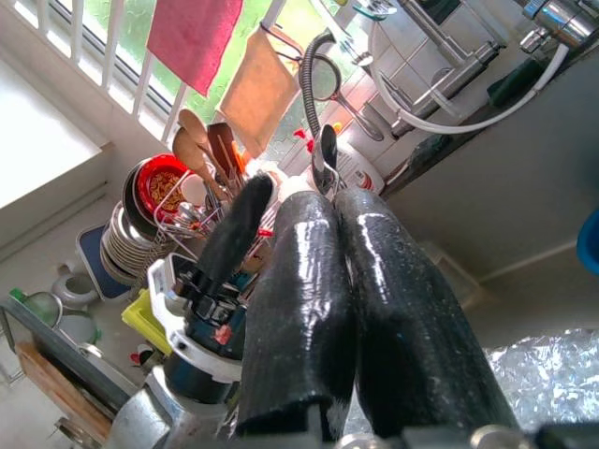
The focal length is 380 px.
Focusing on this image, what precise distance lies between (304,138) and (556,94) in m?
0.39

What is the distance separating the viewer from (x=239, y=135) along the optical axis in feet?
2.60

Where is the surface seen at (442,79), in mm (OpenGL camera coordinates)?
(187, 180, -482)

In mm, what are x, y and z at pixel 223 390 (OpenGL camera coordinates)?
(-51, -118, -255)

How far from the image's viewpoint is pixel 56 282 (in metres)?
1.16

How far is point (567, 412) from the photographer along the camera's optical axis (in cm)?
12.3

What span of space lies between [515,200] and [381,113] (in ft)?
0.76

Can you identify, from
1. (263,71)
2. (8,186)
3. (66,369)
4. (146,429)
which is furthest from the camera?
(8,186)

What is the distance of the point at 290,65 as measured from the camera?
66.3cm

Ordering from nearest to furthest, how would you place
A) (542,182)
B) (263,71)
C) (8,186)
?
1. (542,182)
2. (263,71)
3. (8,186)

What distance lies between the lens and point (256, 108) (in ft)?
2.41

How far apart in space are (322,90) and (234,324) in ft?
1.63

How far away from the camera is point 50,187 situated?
1.04 m

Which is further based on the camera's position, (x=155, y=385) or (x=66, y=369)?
(x=66, y=369)

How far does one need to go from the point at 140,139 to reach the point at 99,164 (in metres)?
0.21

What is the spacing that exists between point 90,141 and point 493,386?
48.37 inches

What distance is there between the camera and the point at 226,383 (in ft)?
0.83

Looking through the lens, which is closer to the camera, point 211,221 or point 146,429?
point 146,429

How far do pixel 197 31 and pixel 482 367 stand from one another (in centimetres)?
75.4

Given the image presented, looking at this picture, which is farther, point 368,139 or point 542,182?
point 368,139

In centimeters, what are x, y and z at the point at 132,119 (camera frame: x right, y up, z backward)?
(-43.9, 26.3, -99.1)

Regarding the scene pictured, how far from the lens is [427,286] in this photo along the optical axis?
0.06 m

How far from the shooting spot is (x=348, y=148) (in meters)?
0.66
